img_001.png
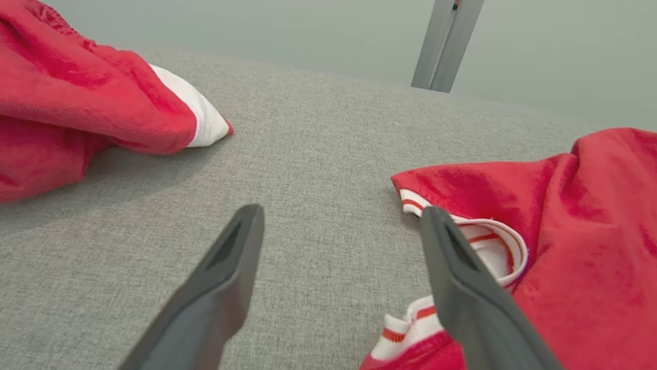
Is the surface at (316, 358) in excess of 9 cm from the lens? Yes
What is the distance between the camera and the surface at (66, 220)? Maybe 19.9 cm.
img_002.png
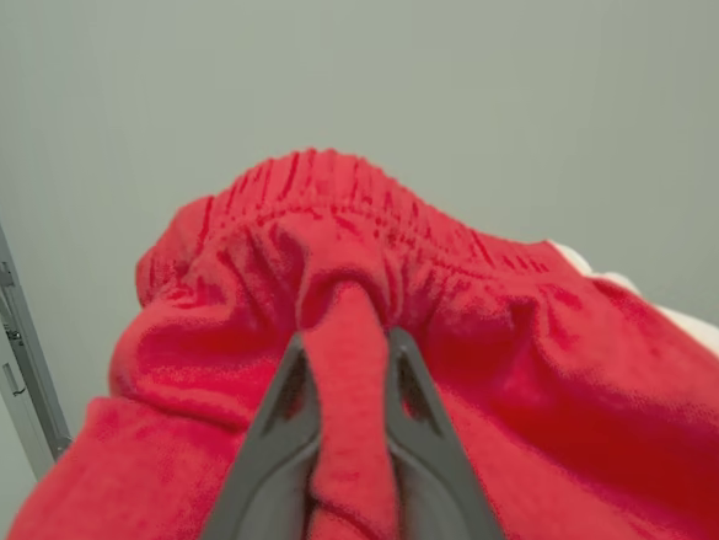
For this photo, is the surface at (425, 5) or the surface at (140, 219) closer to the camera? It's the surface at (425, 5).
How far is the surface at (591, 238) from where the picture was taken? The depth is 57.7 cm.
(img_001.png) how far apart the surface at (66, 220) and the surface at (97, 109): About 6.1 cm.
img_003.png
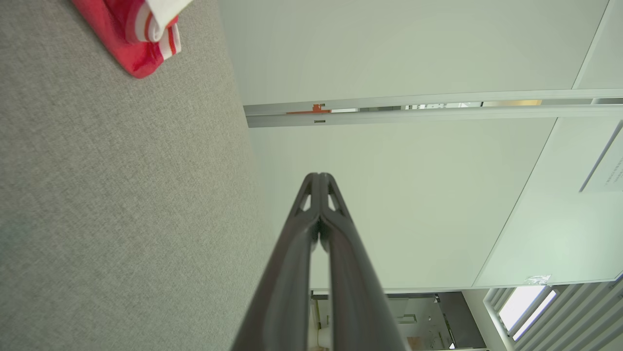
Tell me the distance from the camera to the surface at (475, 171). About 79.4 cm.
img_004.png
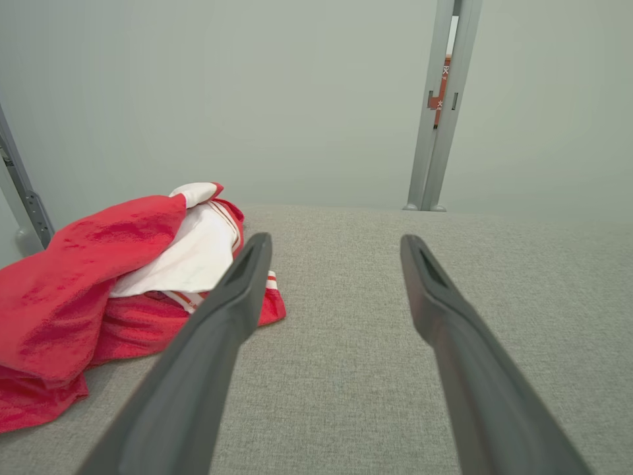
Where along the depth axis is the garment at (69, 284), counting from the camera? Looks like 21.6 cm.
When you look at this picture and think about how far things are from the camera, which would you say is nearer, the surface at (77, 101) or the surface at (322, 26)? The surface at (322, 26) is closer.
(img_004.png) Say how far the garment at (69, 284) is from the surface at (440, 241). My estimate is 36.0 cm.
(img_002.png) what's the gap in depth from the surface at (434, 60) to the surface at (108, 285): 17.6 cm more distance.
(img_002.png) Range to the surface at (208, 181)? It's roughly 66.2 cm from the lens.
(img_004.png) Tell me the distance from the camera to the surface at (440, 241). 38.4 cm, roughly.
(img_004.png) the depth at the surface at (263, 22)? Maybe 60.2 cm.
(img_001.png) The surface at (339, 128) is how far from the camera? Estimated at 30.7 cm.
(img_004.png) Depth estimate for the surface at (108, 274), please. 22.4 cm from the camera.
